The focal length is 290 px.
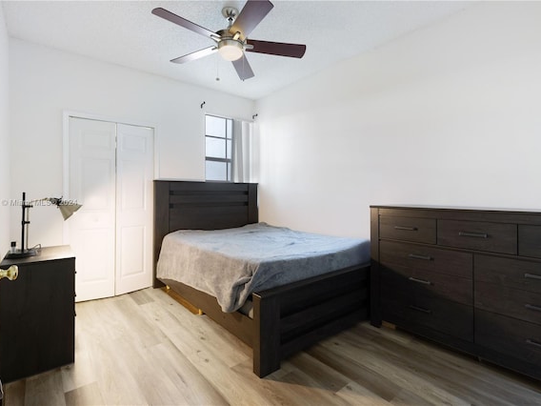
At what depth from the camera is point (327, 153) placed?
363 centimetres

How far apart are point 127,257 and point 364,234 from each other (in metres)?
2.81

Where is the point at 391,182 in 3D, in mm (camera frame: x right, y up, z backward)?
(1243, 210, -3007)

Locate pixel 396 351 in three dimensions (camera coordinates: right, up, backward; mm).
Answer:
(956, -1127, -2226)

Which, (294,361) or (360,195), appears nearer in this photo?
(294,361)

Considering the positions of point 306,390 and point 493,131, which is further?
point 493,131

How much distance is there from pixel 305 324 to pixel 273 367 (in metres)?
0.38

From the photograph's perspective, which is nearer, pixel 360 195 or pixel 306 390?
pixel 306 390

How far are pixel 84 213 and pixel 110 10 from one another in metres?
2.03

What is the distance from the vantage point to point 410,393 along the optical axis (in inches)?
69.6

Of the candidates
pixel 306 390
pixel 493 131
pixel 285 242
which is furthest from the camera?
pixel 285 242

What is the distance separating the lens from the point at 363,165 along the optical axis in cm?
325

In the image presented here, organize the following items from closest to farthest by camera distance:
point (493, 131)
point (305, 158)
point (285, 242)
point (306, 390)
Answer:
point (306, 390) < point (493, 131) < point (285, 242) < point (305, 158)

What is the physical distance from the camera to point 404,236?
7.96 ft

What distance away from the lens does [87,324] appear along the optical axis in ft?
8.54

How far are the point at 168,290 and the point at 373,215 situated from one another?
2.54m

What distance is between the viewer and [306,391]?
1.77 m

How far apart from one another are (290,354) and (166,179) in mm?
2607

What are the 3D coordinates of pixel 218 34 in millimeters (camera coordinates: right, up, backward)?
(-395, 1269, -2156)

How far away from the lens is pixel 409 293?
7.86 feet

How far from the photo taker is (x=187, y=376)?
1.89 meters

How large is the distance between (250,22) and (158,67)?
1.95 m

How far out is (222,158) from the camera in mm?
4470
